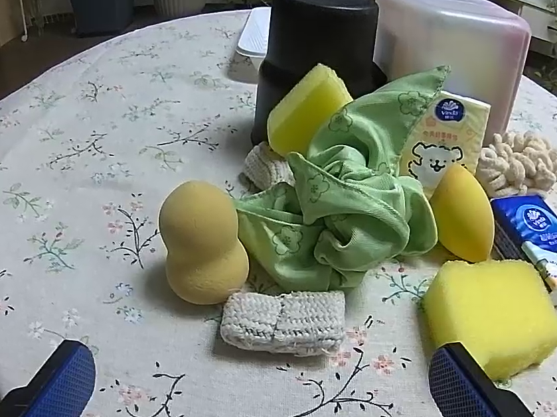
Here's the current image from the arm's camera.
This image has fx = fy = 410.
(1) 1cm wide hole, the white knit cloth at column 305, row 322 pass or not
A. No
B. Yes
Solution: A. No
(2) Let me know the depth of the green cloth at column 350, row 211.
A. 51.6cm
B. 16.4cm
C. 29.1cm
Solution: B. 16.4cm
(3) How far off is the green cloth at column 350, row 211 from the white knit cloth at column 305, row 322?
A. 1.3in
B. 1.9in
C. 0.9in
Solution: B. 1.9in
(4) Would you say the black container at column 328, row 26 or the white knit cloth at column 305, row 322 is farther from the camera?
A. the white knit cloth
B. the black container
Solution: B. the black container
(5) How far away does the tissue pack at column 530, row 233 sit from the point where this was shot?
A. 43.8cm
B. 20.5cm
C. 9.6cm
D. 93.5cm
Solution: B. 20.5cm
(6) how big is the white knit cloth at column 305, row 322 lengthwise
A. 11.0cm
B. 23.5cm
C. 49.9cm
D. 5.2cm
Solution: D. 5.2cm
